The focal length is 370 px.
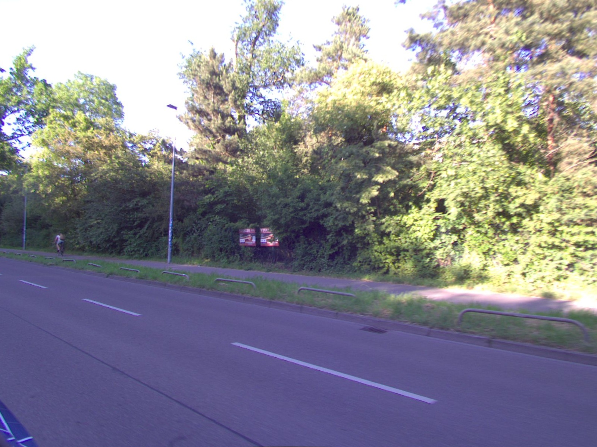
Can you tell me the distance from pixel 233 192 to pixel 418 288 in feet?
37.9

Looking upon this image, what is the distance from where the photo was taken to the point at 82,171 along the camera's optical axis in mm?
29619

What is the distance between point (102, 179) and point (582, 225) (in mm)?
26214

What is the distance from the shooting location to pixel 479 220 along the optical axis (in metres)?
11.8

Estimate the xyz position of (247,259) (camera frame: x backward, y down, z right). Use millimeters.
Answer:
(-18531, 1726, -2542)

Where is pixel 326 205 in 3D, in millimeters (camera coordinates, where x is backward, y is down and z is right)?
(-14936, -710, 1103)

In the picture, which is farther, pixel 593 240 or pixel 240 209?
pixel 240 209

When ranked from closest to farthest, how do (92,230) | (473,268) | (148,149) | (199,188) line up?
(473,268), (199,188), (92,230), (148,149)

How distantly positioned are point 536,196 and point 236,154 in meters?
15.9

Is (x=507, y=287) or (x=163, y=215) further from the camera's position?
(x=163, y=215)

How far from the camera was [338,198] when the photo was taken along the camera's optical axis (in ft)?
43.2

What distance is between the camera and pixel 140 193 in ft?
79.8

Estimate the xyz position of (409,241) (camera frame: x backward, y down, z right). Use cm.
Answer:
(-1302, 60, 383)

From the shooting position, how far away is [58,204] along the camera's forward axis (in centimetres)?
2991

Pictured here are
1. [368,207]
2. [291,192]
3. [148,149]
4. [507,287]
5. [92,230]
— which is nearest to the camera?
[507,287]

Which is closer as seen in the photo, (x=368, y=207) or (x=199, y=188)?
(x=368, y=207)

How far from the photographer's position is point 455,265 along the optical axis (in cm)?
1229

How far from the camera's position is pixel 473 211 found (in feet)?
39.0

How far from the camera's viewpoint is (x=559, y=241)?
33.0ft

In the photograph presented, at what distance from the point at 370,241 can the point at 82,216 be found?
88.7 ft

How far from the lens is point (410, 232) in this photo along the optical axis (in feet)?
43.6

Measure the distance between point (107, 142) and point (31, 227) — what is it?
25042 mm

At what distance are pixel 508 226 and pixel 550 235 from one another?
3.46 feet
